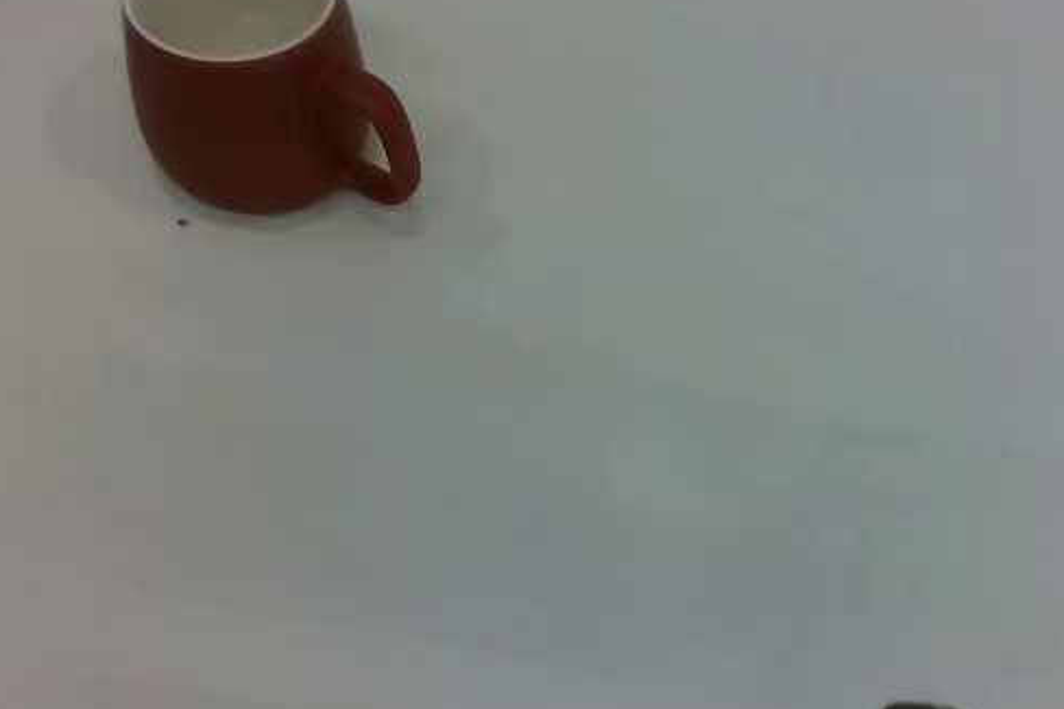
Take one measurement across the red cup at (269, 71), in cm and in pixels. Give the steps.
True size ≈ 9.1 cm
Edges: (135, 96), (360, 55)
Apparent size = √((360 − 135)² + (96 − 55)²) = 229 px
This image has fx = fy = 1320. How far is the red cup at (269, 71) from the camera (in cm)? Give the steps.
Depth = focal length × true size ÷ apparent size = 1320 × 9.1 ÷ 229 = 52.5 cm
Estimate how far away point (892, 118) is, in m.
0.65
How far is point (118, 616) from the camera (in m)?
0.49
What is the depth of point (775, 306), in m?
0.58
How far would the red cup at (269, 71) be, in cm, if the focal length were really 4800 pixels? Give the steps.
Depth = focal length × true size ÷ apparent size = 4800 × 9.1 ÷ 229 = 190.7 cm
